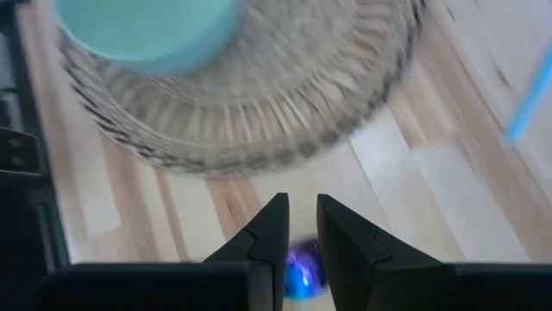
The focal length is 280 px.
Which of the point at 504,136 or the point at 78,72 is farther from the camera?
the point at 78,72

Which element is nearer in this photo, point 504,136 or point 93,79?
point 504,136

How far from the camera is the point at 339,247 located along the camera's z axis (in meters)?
0.08

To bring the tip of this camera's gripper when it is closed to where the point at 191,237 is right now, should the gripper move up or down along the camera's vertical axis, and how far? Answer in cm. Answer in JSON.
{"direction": "down", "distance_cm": 4.9}

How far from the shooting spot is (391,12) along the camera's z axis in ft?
0.86

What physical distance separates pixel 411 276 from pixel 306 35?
0.26 m

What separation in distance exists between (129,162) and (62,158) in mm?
69

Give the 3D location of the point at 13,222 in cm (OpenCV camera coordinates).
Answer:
(-24.1, 5.9, 25.2)

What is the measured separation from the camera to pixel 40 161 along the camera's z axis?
0.838ft

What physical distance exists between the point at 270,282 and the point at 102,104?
0.29 metres

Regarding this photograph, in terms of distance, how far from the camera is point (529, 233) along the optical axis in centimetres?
21.4

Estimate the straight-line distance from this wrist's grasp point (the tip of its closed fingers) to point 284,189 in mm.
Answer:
129

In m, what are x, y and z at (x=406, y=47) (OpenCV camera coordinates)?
(0.118, -0.099, 0.253)

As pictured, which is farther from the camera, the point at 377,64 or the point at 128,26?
the point at 377,64

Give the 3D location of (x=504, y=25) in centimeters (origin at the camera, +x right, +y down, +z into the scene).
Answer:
(20.6, -12.0, 25.1)

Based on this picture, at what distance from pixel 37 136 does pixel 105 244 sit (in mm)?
131

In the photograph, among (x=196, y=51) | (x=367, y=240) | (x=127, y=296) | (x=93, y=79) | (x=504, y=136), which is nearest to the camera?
(x=127, y=296)

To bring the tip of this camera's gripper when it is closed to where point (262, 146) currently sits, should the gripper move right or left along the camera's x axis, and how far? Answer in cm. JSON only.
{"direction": "left", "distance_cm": 2.3}

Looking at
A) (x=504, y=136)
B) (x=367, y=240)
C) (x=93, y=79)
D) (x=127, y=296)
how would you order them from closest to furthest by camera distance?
(x=127, y=296) → (x=367, y=240) → (x=504, y=136) → (x=93, y=79)

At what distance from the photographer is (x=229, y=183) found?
0.24 metres

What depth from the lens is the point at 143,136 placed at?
258 mm

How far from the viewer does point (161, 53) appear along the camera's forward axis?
0.652ft

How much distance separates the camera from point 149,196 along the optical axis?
24.7 cm

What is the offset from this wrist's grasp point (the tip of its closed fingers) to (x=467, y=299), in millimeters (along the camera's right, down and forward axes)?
(14, 0, -73)

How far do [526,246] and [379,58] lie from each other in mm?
191

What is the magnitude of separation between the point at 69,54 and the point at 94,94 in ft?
0.19

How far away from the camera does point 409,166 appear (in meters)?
0.23
